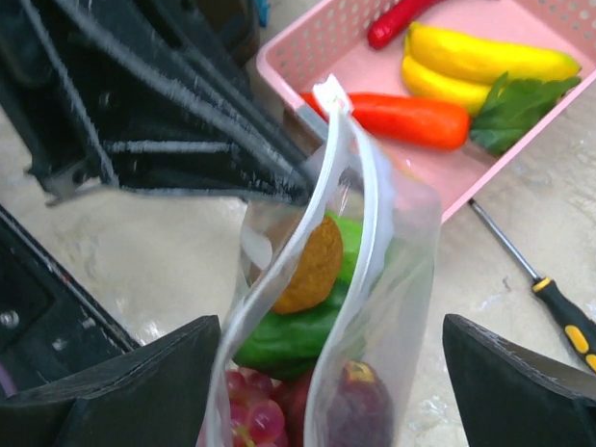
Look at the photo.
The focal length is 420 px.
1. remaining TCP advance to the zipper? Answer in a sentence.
In the pointing direction, the distance still to close between the jaws and the zipper is 3.2 cm.
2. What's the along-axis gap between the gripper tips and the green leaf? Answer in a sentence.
The remaining forward travel before the fingers are even with the green leaf is 24.8 cm.
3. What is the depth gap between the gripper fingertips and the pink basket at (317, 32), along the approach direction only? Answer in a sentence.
In the pointing direction, the distance still to close between the jaws and the pink basket is 31.9 cm.
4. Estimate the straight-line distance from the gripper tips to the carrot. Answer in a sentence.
The gap from the gripper tips to the carrot is around 27.6 cm.
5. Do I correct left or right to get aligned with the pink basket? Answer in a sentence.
In the photo, the pink basket is found to the left of the gripper.
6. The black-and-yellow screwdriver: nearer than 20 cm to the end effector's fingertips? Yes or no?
No
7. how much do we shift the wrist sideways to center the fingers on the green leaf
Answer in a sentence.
The left-right offset of the green leaf with respect to the end effector is 16.7 cm to the right.
